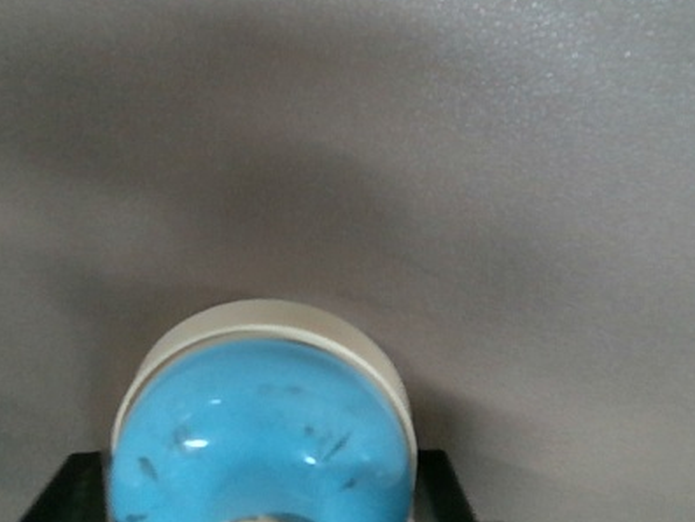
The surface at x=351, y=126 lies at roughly 5.1 in from the camera.
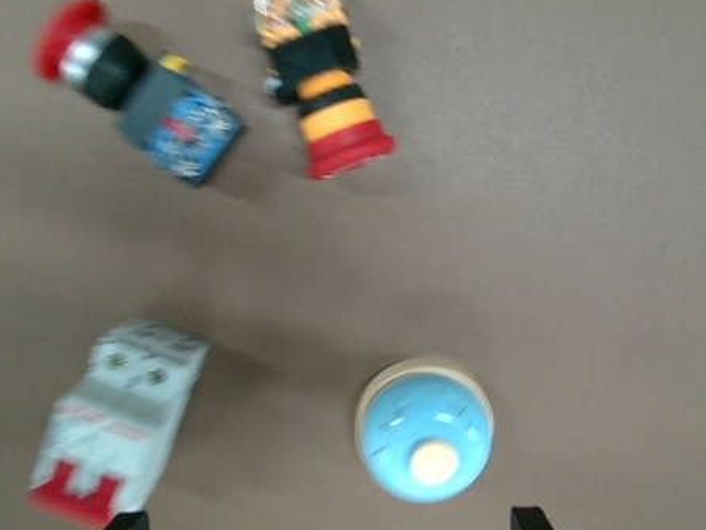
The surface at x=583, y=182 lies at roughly 10.7 in from the camera.
